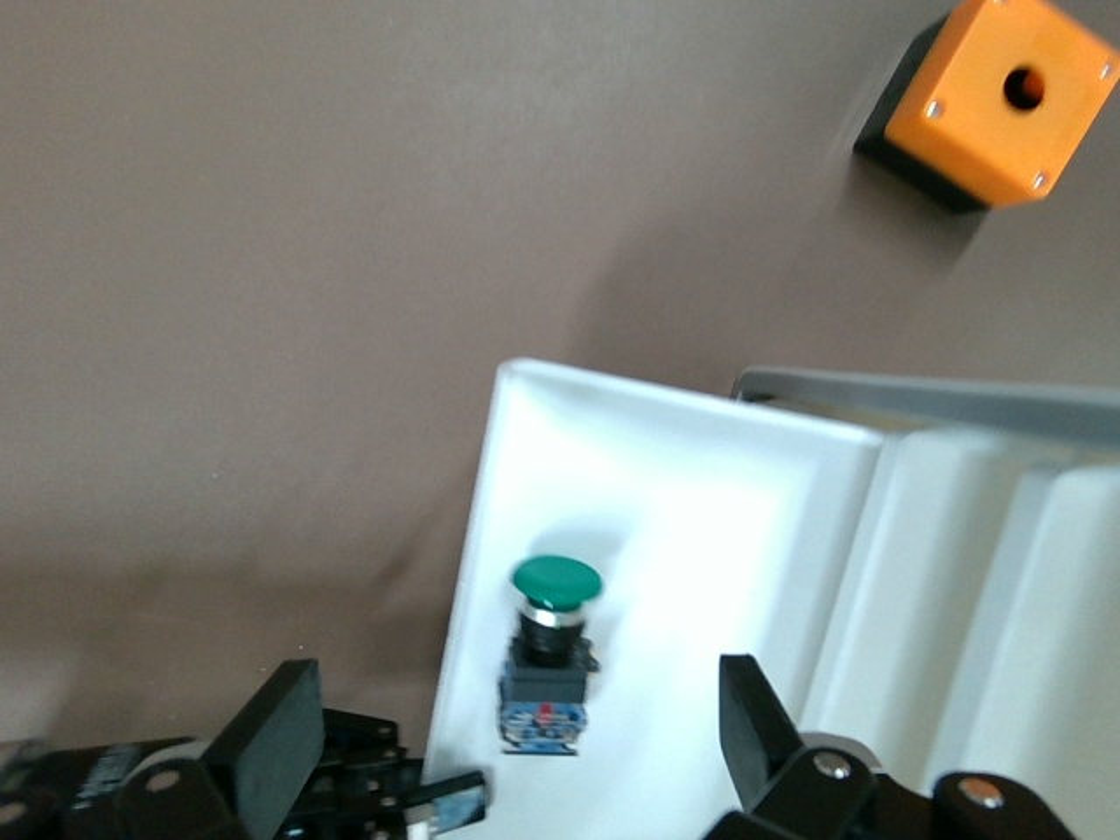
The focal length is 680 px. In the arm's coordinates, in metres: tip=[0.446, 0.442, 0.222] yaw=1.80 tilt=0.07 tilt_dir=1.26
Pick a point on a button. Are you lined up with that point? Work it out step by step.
Button: pixel (550, 651)
Where the gripper would land: (518, 525)
Offset right in the picture ≈ 0.012 m
Offset up in the picture ≈ -0.047 m
Picture right, in the arm's axes = (cos(yaw), sin(yaw)) = (cos(1.80), sin(1.80)) = (-0.227, 0.974)
Picture up, in the arm's axes = (-sin(yaw), cos(yaw)) = (-0.974, -0.227)
Move = offset right · picture right + offset up · picture up = 0.012 · (-0.227, 0.974) + (-0.047) · (-0.974, -0.227) = (0.043, 0.022) m
Goal = tip + move = (0.446, 0.442) + (0.043, 0.022) = (0.489, 0.464) m
Length of the move = √(0.043² + 0.022²) = 0.048 m
Lined up (within 0.02 m)? 0.048 ≥ 0.02, so no
